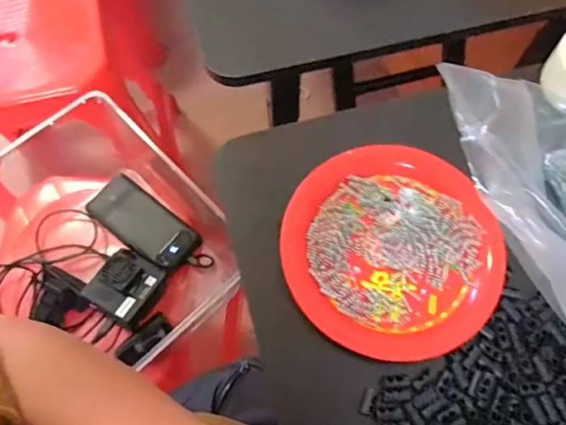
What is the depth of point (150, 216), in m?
0.65
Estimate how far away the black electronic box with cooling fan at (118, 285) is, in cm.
59.5
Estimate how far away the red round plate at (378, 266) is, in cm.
37.1
